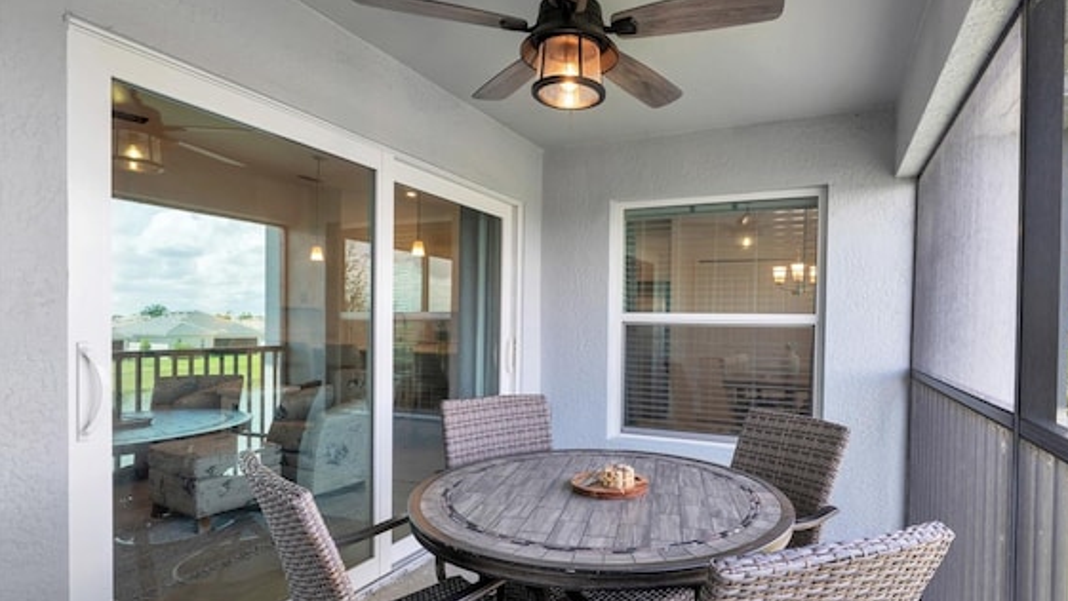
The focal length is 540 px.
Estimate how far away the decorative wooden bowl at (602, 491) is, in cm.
174.9
